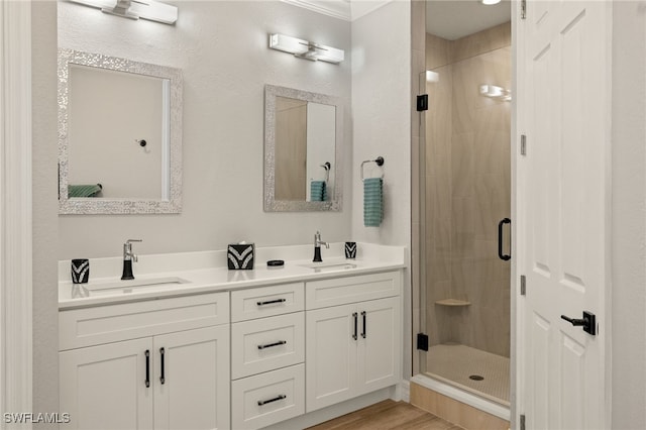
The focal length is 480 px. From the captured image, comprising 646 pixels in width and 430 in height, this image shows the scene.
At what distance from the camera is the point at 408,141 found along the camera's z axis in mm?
3189

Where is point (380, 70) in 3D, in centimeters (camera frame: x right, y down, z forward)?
(40, -103, 341)

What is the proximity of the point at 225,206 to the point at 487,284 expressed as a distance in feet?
5.85

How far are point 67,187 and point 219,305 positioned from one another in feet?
3.26

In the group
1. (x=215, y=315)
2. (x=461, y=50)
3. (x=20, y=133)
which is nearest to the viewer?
(x=20, y=133)

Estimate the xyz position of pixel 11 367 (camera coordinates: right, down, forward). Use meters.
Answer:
(-0.81, 0.40, 1.25)

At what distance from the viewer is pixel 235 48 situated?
3.06 metres

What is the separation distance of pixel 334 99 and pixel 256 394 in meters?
2.11

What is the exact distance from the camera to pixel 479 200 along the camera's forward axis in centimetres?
314

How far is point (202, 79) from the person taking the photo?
2.91m

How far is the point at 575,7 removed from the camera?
5.19 ft

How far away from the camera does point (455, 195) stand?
10.5ft

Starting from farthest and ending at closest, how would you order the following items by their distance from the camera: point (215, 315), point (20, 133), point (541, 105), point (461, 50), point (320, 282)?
point (461, 50) → point (320, 282) → point (215, 315) → point (541, 105) → point (20, 133)

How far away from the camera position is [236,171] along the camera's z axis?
3.07 m

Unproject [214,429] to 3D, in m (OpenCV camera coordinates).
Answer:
(-0.53, 1.05, 2.37)

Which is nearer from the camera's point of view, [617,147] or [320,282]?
[617,147]

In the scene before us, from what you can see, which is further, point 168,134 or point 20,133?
point 168,134

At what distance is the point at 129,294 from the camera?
6.89 ft

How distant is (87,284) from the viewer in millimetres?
2436

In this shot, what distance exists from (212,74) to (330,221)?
1313mm

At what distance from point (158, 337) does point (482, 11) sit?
3098 millimetres

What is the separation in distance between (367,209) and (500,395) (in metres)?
1.40

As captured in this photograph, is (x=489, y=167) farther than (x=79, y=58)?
Yes
